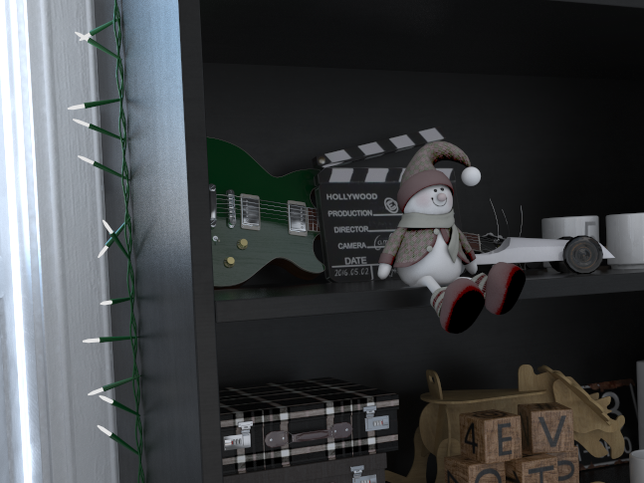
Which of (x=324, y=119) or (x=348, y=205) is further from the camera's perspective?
(x=324, y=119)

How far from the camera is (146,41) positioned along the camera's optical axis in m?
0.85

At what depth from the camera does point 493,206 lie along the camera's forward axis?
1.29m

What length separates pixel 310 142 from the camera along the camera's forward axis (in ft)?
3.84

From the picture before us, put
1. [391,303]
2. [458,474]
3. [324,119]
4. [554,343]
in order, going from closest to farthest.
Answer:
[391,303], [458,474], [324,119], [554,343]

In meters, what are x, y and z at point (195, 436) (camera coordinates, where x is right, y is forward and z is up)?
(-0.11, 0.76, -0.17)

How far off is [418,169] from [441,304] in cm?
14

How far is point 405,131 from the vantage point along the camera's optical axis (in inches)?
48.6

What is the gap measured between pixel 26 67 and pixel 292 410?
53 cm

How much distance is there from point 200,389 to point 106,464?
389mm

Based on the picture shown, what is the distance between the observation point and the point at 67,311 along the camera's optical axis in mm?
1054

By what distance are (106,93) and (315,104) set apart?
0.29 m

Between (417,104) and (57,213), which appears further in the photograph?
(417,104)

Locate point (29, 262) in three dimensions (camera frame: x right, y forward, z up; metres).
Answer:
(-0.36, 1.07, -0.03)

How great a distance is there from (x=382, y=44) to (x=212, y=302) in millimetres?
459

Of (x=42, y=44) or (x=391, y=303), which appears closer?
(x=391, y=303)

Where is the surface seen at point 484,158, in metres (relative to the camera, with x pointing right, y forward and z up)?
(0.23, 1.29, 0.12)

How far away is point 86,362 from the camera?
1062 millimetres

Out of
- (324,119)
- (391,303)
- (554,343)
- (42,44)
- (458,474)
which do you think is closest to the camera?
(391,303)

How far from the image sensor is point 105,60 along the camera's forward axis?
1.02 m

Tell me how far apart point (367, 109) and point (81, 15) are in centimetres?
39

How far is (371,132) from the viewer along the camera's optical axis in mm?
1212

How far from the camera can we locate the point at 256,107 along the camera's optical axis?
1.14 meters
